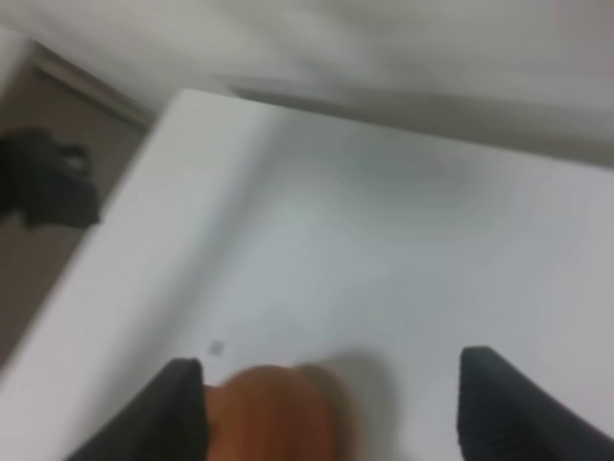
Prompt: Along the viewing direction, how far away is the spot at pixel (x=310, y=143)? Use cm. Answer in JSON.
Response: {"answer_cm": 54.0}

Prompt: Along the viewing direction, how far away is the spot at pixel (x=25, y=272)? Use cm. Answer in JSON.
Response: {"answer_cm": 110.5}

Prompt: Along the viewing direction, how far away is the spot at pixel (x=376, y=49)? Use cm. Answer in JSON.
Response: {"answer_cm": 41.0}

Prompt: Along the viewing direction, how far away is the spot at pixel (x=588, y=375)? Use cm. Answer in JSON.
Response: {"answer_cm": 27.4}

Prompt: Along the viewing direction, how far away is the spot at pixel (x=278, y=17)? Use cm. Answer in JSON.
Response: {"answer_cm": 44.6}

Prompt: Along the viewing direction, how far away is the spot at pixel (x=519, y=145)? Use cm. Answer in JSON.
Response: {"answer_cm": 43.4}

